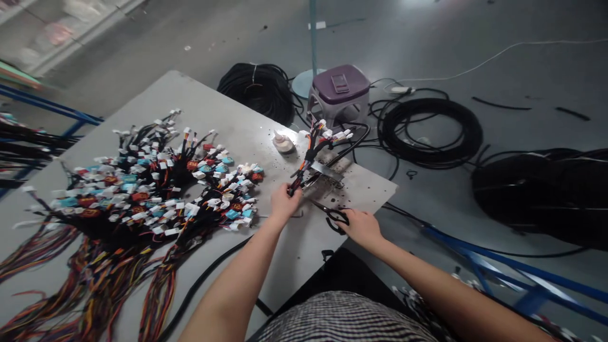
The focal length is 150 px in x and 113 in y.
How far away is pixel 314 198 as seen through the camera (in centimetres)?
49.0

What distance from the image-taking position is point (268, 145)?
56.2 centimetres

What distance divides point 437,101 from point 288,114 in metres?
1.22

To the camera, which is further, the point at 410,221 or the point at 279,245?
the point at 410,221

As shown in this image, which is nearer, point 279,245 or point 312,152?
point 312,152

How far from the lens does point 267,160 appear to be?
548 mm

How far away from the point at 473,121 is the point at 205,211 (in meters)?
1.92

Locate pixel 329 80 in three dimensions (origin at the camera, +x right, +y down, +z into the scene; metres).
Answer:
(0.189, -0.719, 0.880)

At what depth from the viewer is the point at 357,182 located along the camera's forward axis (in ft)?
1.60

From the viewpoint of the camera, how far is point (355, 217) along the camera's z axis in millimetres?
393

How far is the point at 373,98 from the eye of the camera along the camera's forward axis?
132.5cm

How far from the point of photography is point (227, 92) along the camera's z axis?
1301mm

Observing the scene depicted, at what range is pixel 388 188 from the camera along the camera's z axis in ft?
1.55

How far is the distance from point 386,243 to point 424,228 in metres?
1.06

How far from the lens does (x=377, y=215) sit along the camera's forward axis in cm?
125.0

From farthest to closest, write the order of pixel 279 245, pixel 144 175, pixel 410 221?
1. pixel 410 221
2. pixel 144 175
3. pixel 279 245

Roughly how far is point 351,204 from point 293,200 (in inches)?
8.19

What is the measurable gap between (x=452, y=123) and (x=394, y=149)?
50.8cm

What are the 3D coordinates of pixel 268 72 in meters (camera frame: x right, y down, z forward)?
(-0.231, -1.079, 1.219)

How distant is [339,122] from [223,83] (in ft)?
3.53

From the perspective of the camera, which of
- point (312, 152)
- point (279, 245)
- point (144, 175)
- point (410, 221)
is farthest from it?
point (410, 221)

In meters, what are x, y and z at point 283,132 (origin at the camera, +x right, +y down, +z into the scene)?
(-0.052, -0.200, 0.564)
